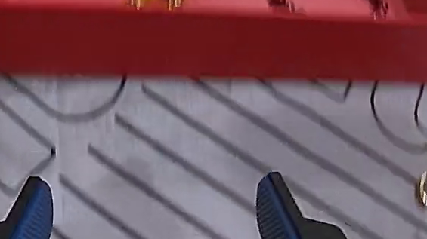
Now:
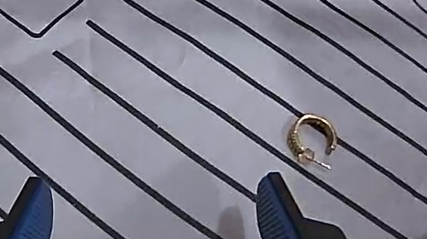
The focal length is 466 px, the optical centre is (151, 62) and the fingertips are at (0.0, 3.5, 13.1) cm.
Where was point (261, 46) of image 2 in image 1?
[222, 197]
